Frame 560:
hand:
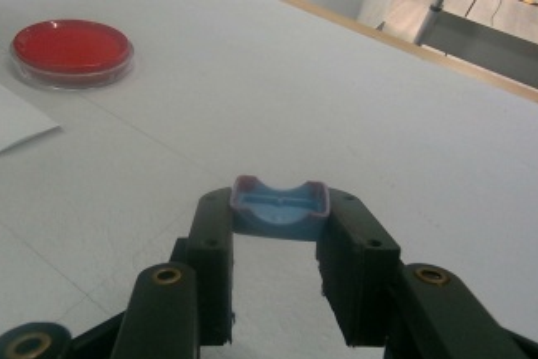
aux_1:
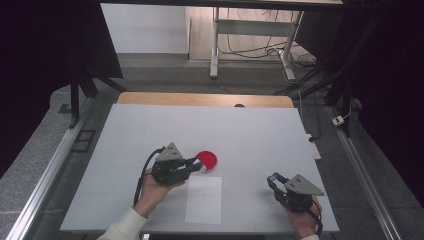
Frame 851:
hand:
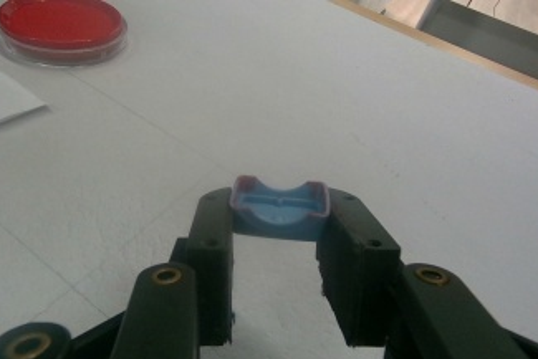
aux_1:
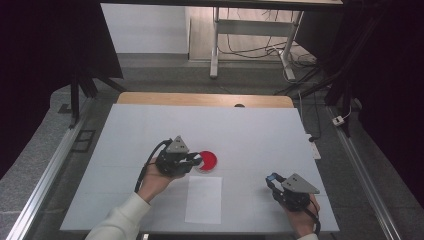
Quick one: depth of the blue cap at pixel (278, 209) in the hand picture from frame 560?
0.084 metres
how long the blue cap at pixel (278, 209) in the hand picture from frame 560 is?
0.023 metres
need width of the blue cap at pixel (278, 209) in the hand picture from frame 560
0.012 metres
